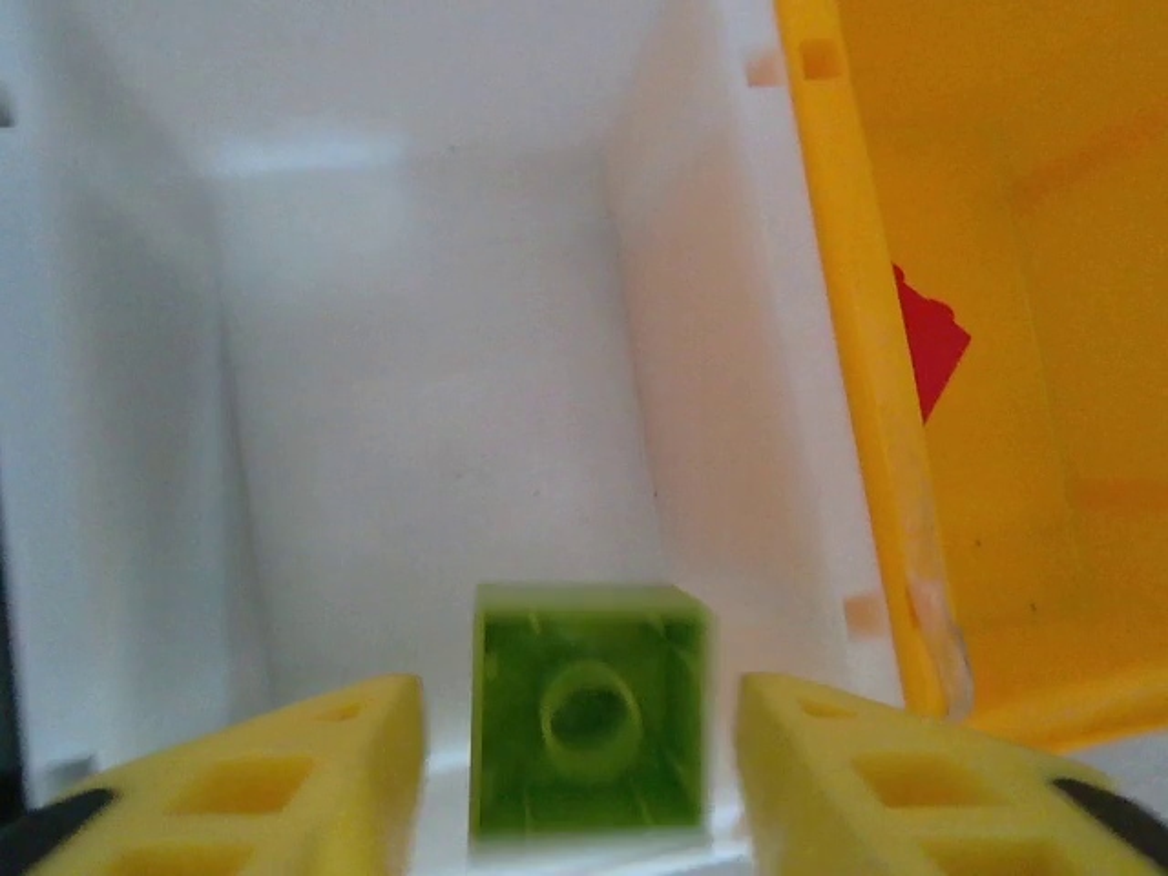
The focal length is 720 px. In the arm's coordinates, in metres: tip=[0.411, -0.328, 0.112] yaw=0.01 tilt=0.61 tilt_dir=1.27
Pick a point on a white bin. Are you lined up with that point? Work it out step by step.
White bin: at (422, 365)
Spot straight below the gripper: (505, 625)
Error right in the image ~ -0.021 m
Error up in the image ~ 0.063 m
Image right, in the arm's axes = (cos(yaw), sin(yaw)) = (cos(0.01), sin(0.01)) = (1.000, 0.010)
Image up, in the arm's axes = (-sin(yaw), cos(yaw)) = (-0.010, 1.000)
Move = error right * image right + error up * image up = -0.021 * (1.000, 0.010) + 0.063 * (-0.010, 1.000) = (-0.022, 0.063) m
New position = tip + move = (0.411, -0.328) + (-0.022, 0.063) = (0.389, -0.265) m
Length of the move = sqrt((-0.022)**2 + 0.063**2) = 0.067 m
Lined up (within 0.02 m)? 0.067 >= 0.02, so no
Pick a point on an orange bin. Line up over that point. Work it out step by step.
Orange bin: at (1022, 238)
Spot straight below the gripper: (505, 625)
Error right in the image ~ 0.149 m
Error up in the image ~ 0.106 m
Image right, in the arm's axes = (cos(yaw), sin(yaw)) = (cos(0.01), sin(0.01)) = (1.000, 0.010)
Image up, in the arm's axes = (-sin(yaw), cos(yaw)) = (-0.010, 1.000)
Move = error right * image right + error up * image up = 0.149 * (1.000, 0.010) + 0.106 * (-0.010, 1.000) = (0.148, 0.107) m
New position = tip + move = (0.411, -0.328) + (0.148, 0.107) = (0.559, -0.221) m
Length of the move = sqrt(0.148**2 + 0.107**2) = 0.183 m
Lined up before moving (within 0.02 m)? 0.183 >= 0.02, so no
